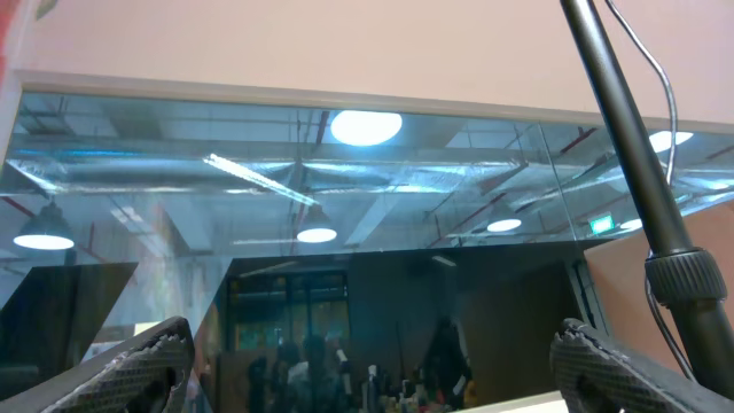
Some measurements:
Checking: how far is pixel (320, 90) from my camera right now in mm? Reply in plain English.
Pixel (320, 90) appears at a camera distance of 1069 mm.
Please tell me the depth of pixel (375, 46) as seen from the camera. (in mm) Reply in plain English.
From where the picture was taken, pixel (375, 46) is about 1130 mm away.
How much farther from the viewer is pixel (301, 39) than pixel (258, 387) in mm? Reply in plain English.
The offset in depth of pixel (301, 39) relative to pixel (258, 387) is 216 mm.
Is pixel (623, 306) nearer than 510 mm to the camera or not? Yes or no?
No.
